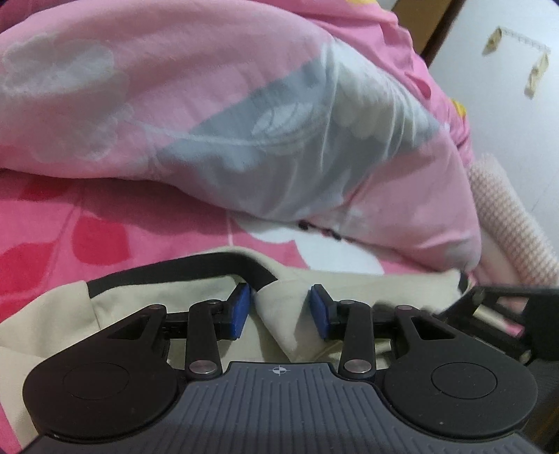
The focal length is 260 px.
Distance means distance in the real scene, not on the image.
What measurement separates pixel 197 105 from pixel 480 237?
0.387 meters

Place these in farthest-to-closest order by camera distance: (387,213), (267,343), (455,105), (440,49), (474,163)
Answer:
(440,49) > (455,105) > (474,163) > (387,213) > (267,343)

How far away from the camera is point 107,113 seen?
0.401ft

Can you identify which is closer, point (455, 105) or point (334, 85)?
point (334, 85)

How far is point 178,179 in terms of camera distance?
163mm

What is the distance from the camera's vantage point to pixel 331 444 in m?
0.036

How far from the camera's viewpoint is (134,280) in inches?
4.80

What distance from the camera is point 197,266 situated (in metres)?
0.144

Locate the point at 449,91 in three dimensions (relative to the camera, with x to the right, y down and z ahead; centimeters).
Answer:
(114.3, -94.4, 130.8)

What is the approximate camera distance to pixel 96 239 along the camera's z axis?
0.144m

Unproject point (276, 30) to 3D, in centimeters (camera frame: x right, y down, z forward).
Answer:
(-0.3, -13.7, 13.9)

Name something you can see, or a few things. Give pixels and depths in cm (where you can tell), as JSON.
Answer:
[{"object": "cream garment", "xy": [349, 283]}, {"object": "white wall", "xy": [506, 122]}, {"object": "pink sheet", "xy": [52, 227]}, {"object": "bulky pink quilt", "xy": [244, 122], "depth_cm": 15.7}, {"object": "pink checked pillow", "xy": [506, 217]}, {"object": "black trim band", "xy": [209, 265]}]

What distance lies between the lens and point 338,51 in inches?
6.50

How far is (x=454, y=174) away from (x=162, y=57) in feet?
0.988

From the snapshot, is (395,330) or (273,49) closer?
(395,330)

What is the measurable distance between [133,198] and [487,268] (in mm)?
553

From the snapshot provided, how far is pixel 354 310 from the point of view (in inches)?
3.71

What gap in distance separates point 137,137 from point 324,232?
0.194 metres
